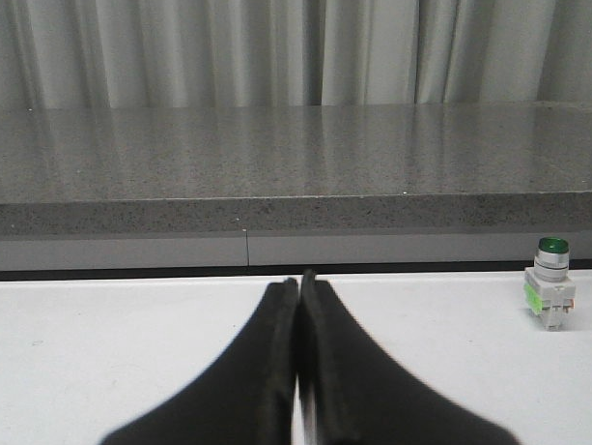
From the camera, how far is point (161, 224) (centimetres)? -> Around 51.8 centimetres.
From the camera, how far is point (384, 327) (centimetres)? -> Around 44.8 centimetres.
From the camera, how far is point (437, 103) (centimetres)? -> Around 107.4 centimetres.
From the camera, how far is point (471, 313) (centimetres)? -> Around 46.5 centimetres.
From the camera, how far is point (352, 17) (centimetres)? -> Around 105.5 centimetres.
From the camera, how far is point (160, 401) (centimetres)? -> Around 36.9 centimetres.
